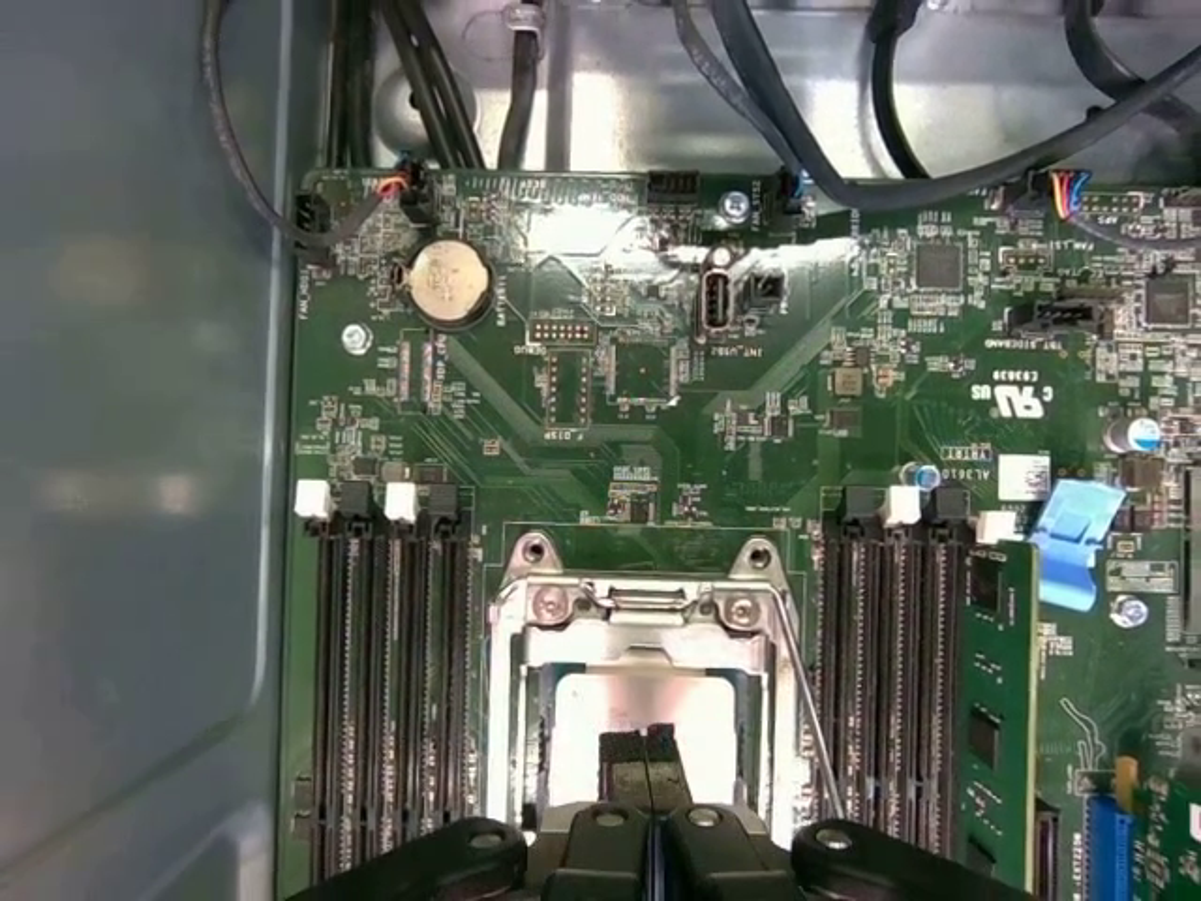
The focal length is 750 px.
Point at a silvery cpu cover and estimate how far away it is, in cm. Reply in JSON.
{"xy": [629, 605], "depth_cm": 17.9}
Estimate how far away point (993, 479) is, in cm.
18.5
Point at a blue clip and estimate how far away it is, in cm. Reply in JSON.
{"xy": [1070, 545], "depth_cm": 18.1}
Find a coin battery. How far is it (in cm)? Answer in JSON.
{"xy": [453, 282], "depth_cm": 18.2}
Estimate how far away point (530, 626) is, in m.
0.179
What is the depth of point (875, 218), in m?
0.187
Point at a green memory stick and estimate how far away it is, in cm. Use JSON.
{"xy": [995, 697], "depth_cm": 16.3}
